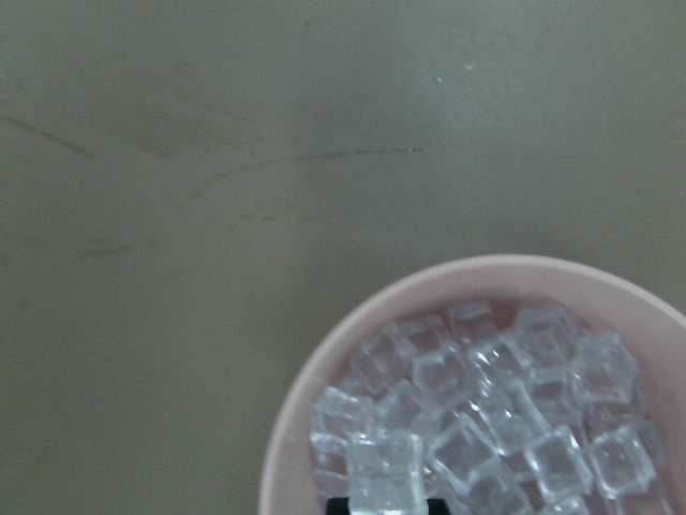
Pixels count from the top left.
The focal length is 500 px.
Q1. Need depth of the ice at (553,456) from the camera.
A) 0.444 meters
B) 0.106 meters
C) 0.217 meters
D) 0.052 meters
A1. C

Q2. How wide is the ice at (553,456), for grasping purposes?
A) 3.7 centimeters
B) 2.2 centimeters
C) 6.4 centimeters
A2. B

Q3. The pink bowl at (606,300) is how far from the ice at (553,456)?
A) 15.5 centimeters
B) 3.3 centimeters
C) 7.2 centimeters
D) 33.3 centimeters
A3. C

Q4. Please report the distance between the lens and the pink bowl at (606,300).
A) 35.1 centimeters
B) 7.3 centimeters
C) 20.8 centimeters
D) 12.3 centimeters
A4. C

